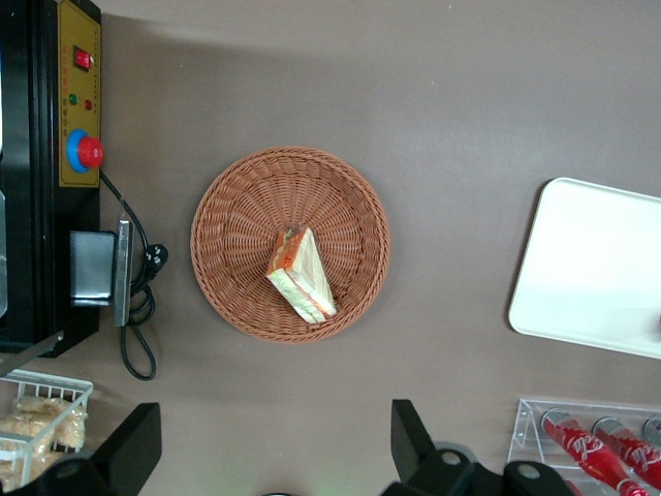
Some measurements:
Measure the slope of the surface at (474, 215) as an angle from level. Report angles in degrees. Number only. 0
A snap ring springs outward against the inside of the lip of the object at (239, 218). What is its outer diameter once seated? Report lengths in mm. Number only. 272
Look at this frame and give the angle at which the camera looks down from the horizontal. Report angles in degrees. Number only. 82
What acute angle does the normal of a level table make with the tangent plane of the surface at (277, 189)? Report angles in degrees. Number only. 80
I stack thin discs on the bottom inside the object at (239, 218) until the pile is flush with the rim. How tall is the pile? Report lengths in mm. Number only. 42
